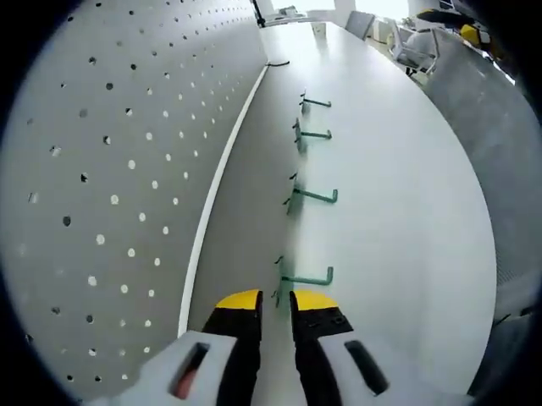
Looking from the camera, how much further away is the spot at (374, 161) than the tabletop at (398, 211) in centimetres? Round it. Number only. 3
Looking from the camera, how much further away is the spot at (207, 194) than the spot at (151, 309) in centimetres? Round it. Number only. 8
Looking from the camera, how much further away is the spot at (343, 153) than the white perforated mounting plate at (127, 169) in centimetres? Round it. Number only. 9
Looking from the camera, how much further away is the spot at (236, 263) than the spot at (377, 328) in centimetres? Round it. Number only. 5
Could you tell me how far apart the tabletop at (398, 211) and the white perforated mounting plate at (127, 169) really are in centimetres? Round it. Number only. 22
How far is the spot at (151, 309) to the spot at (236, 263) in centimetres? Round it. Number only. 9
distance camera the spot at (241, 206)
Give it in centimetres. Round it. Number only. 17
